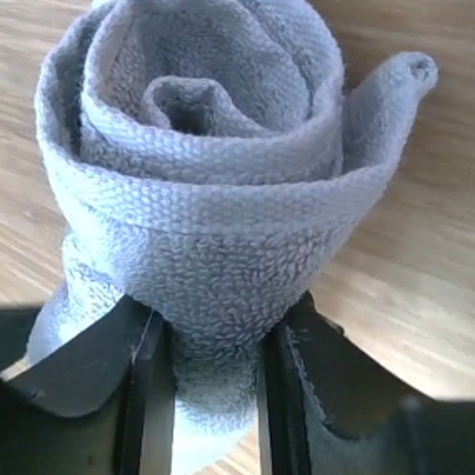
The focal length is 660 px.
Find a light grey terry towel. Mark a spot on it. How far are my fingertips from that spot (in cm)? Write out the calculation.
Where the fingertips would meet: pixel (218, 276), depth ≈ 14.9 cm
Light grey terry towel: pixel (215, 165), depth ≈ 9.8 cm
Ahead = object depth - fingertip depth = 9.8 - 14.9 = -5.1 cm
Right of the fingertips ≈ 0.1 cm
Down from the fingertips ≈ -2.3 cm
Total distance = √(ahead² + right² + down²) = √((-5.1)² + 0.1² + (-2.3)²) = 5.6 cm
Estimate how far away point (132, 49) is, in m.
0.12
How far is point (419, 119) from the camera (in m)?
0.13
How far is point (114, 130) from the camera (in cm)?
10.1
